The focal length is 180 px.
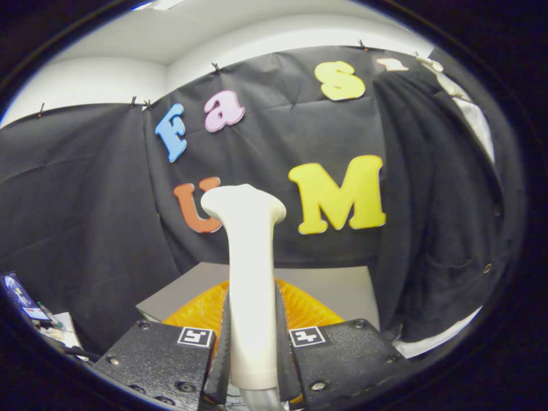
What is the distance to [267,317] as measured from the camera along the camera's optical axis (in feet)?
0.306

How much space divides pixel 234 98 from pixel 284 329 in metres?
0.857

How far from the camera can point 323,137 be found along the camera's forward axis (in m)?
0.634

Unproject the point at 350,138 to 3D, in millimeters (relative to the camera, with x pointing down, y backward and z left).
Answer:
(-287, -607, -292)

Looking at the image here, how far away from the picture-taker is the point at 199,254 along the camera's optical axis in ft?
2.897

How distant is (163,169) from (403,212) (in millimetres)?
1009

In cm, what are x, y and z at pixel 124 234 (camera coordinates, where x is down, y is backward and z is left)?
(16.9, -67.9, 74.1)

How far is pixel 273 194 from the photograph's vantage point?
73.5cm

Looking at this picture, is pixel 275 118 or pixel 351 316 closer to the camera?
pixel 351 316

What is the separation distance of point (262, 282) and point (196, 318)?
0.051 m

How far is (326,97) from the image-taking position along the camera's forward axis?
0.587 meters

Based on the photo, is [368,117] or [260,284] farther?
[368,117]

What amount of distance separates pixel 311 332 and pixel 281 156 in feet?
2.268

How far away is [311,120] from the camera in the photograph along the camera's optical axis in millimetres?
627

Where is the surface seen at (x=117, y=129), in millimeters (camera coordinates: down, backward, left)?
(-476, -611, 810)

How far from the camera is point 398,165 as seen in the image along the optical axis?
236mm

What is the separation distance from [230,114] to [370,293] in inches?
33.19

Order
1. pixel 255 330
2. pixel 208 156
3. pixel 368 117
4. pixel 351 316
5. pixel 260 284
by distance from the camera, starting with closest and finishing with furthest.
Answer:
pixel 255 330
pixel 260 284
pixel 351 316
pixel 368 117
pixel 208 156

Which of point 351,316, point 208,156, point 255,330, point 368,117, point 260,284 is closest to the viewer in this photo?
point 255,330

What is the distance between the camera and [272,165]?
706mm

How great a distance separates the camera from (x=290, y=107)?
0.630 m

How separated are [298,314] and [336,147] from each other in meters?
0.668

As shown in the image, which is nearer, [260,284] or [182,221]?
[260,284]
